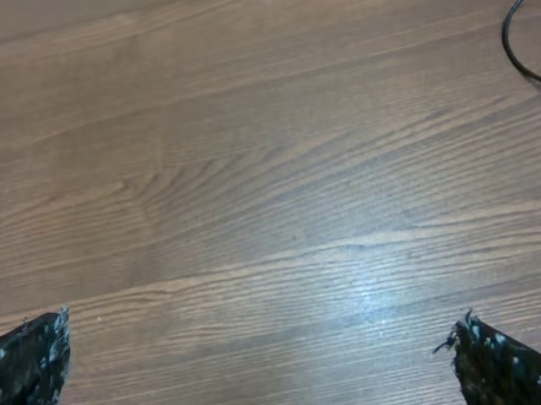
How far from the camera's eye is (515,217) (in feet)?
1.30

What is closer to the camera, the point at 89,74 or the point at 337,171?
the point at 337,171

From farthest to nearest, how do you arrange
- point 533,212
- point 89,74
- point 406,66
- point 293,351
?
point 89,74, point 406,66, point 533,212, point 293,351

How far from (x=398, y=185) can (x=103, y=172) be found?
0.33m

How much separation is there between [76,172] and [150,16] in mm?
239

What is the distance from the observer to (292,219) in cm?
41.5

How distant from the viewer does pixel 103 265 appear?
412mm

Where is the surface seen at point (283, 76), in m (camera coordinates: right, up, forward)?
(0.015, 0.152, 0.480)

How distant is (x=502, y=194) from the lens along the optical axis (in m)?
0.41

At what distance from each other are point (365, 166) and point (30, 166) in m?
0.39

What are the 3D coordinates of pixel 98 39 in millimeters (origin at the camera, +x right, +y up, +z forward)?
(-229, 218, 526)

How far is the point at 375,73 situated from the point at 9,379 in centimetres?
47.2

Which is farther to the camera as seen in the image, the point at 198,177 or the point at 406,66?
the point at 406,66

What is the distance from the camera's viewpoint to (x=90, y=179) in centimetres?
45.0

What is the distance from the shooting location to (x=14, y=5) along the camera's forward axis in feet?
1.64

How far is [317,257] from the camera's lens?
0.40 meters

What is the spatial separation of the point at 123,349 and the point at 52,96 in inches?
12.92

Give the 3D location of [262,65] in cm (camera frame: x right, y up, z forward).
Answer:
(-1.0, 16.9, 48.9)

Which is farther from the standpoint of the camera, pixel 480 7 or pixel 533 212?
pixel 480 7

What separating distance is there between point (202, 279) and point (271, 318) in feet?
0.26

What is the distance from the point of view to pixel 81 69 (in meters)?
0.51

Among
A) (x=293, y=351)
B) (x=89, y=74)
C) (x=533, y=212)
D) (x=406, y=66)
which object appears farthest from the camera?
(x=89, y=74)

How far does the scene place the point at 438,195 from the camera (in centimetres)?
41.2
